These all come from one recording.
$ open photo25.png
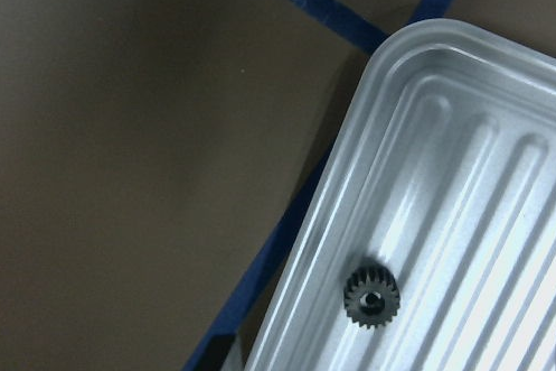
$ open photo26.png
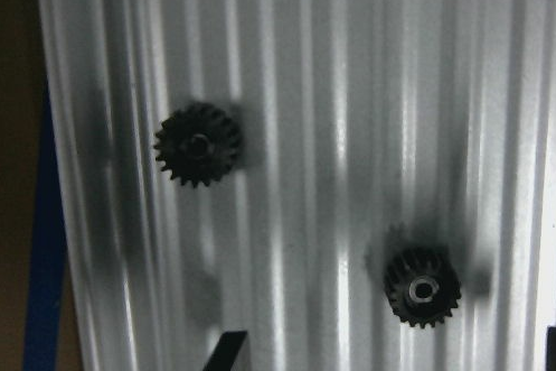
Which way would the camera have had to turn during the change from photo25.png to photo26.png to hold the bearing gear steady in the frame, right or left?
Left.
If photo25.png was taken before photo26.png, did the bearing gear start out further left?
No.
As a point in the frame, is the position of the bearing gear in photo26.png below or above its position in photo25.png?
Above.
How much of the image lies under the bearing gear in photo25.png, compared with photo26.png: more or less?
Less.
